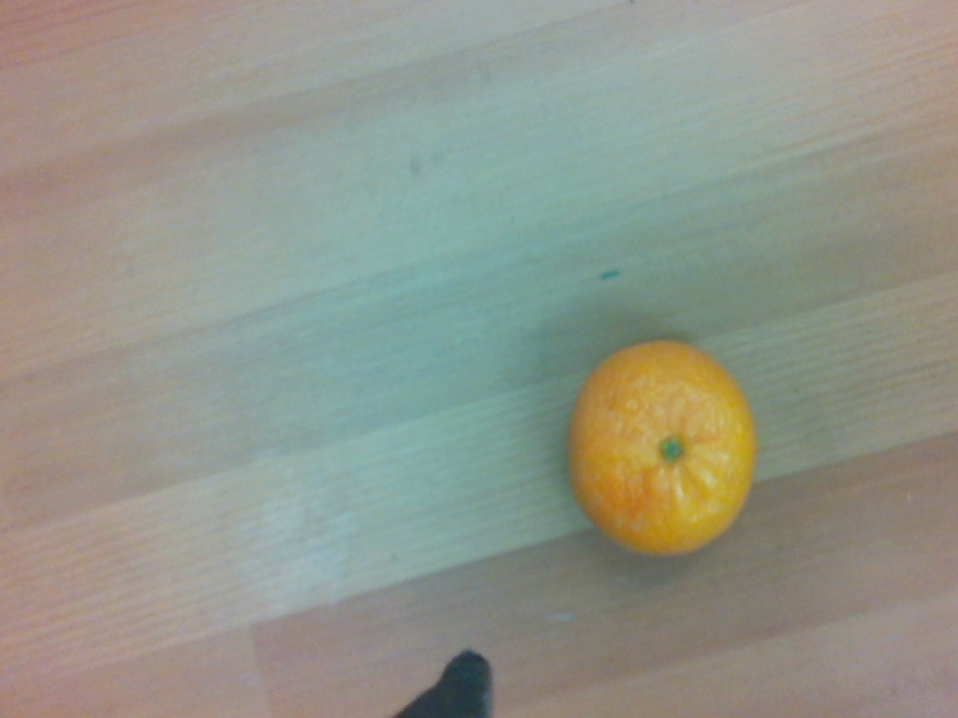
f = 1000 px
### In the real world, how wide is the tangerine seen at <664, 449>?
1.9 inches

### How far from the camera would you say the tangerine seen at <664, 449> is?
9.9 inches

